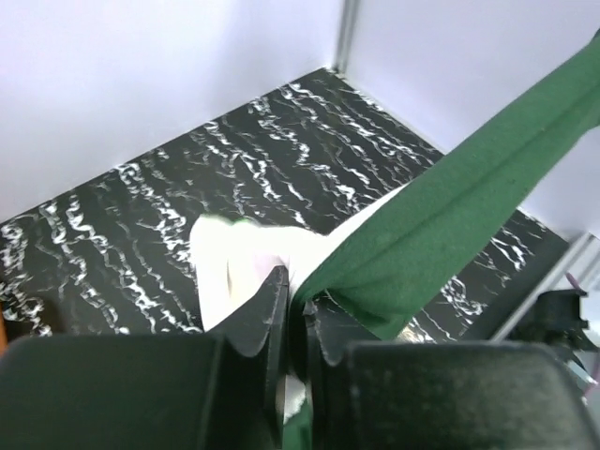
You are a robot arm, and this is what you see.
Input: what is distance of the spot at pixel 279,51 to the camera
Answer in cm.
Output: 86.5 centimeters
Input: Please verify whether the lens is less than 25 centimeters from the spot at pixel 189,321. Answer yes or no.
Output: No
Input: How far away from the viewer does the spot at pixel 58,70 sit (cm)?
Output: 57.4 centimeters
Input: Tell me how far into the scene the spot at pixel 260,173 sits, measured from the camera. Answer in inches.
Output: 31.1 inches
